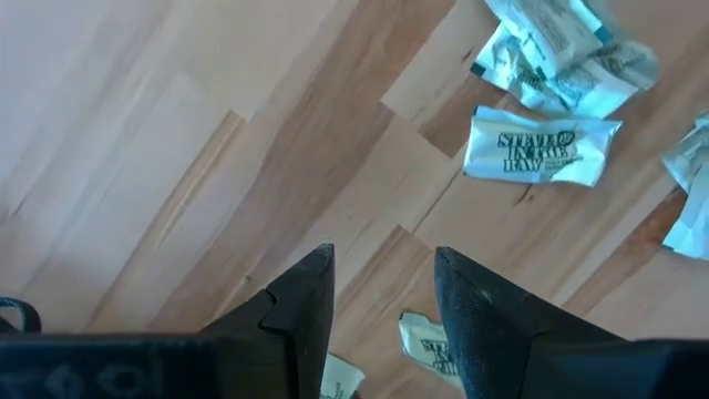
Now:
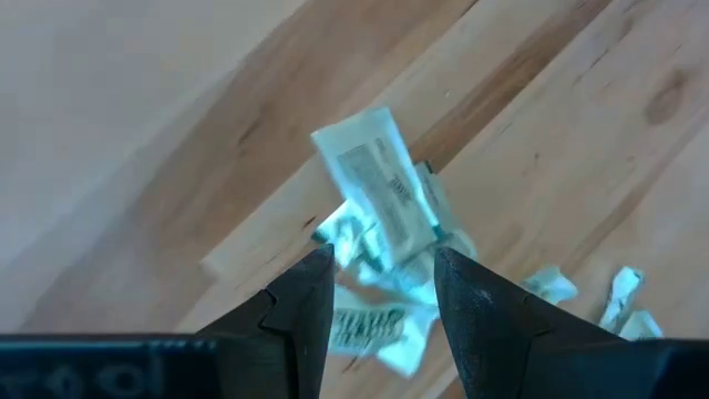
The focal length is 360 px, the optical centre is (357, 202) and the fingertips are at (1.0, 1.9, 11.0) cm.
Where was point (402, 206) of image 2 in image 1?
[557, 16]
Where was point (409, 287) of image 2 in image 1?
[578, 97]
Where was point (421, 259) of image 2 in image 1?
[587, 69]
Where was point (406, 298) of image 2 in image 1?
[575, 114]
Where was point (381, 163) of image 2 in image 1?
out of view
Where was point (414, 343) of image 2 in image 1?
[592, 158]
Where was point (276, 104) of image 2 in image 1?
out of view
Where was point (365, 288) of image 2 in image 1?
[529, 109]
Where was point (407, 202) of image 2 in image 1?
[561, 12]
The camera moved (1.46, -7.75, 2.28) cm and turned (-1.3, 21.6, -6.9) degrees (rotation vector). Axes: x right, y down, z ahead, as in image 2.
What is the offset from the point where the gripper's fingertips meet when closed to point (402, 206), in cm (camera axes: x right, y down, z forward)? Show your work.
Match in image 1: (557, 16)
Lens distortion: small
With the camera's turn undone = (557, 16) rotated by (1.3, -21.6, 6.9) degrees = (423, 45)
Parallax in y = 45 - 206 = -161 px
Pixels from centre = 45 - 202 = -157 px
Depth = (focal length * move down - pixels from centre * move ahead) / parallax = (360 * (-7.75) - (-157) * 2.28) / (-161) = (-2790 - (-357.96)) / (-161) = -2432.04 / (-161) = 15.1 cm
Right of the camera = (x - centre x) * depth / focal length = (402 - 357) * 15.1 / 360 = 1.9 cm
Down from the camera = (y - centre y) * depth / focal length = (206 - 202) * 15.1 / 360 = 0.2 cm
Offset = (right, down, depth) - fingertips = (1.9, 0.2, 15.1) - (1.0, 1.9, 11.0) = (0.9, -1.7, 4.1) cm
Is that point where the fingertips would close? no
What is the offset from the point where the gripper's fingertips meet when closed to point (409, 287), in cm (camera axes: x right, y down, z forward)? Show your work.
Match in image 1: (578, 97)
Lens distortion: small
With the camera's turn undone = (578, 97) rotated by (1.3, -21.6, 6.9) degrees = (431, 120)
Parallax in y = 120 - 287 = -167 px
Pixels from centre = 120 - 202 = -82 px
Depth = (focal length * move down - pixels from centre * move ahead) / parallax = (360 * (-7.75) - (-82) * 2.28) / (-167) = (-2790 - (-186.96)) / (-167) = -2603.04 / (-167) = 15.6 cm
Right of the camera = (x - centre x) * depth / focal length = (409 - 357) * 15.6 / 360 = 2.3 cm
Down from the camera = (y - centre y) * depth / focal length = (287 - 202) * 15.6 / 360 = 3.7 cm
Offset = (right, down, depth) - fingertips = (2.3, 3.7, 15.6) - (1.0, 1.9, 11.0) = (1.3, 1.8, 4.6) cm
Is that point where the fingertips would close? no
